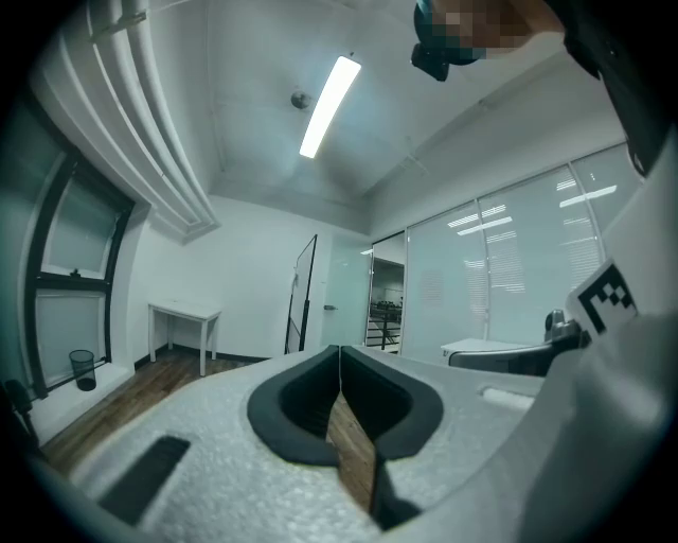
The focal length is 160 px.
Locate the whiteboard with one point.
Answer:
(302, 292)

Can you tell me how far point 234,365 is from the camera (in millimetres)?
1896

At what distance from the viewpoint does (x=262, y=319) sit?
7.462ft

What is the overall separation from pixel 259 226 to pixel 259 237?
0.604 feet

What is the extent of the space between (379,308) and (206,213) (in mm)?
3342

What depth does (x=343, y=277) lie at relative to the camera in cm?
287.7

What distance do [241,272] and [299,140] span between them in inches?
86.91

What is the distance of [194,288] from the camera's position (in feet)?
6.276

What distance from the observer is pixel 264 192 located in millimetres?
2556

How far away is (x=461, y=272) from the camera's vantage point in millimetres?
1573

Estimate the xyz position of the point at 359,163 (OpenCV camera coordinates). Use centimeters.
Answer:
(35.5, -183.9, 248.5)

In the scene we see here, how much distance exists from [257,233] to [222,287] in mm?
1006

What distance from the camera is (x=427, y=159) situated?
2.155 meters

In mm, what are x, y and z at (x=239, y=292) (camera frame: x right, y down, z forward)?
(-1503, 346, 2191)

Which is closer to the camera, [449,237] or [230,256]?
[449,237]

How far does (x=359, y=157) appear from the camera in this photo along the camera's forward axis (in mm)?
2333

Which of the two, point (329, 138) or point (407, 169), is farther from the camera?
point (407, 169)

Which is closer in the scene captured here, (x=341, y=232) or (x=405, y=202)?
(x=405, y=202)
